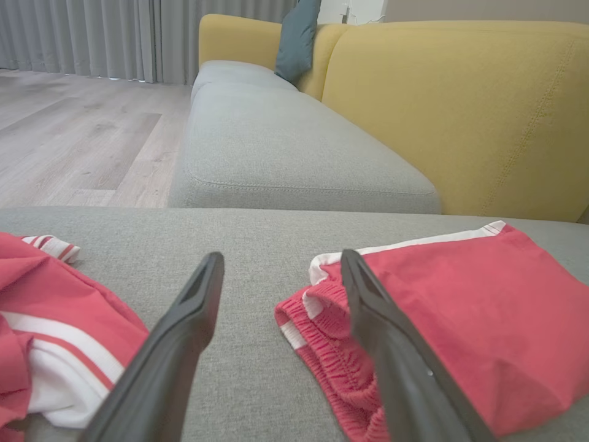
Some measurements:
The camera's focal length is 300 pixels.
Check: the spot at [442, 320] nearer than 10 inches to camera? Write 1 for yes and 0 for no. 1
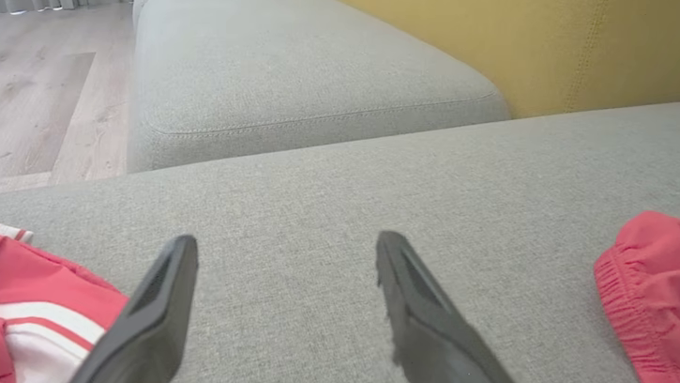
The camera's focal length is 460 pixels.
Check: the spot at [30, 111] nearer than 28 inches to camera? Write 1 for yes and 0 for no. 0
